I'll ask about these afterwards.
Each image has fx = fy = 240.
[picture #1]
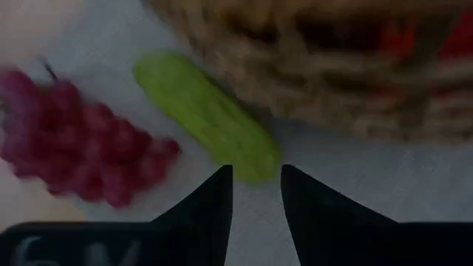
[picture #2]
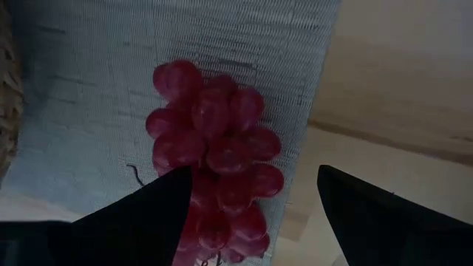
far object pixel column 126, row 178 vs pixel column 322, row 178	pixel column 126, row 178
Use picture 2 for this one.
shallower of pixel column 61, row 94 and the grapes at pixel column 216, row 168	the grapes at pixel column 216, row 168
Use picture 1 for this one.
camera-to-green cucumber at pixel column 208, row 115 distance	0.159m
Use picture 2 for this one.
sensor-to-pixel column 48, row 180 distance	0.213m
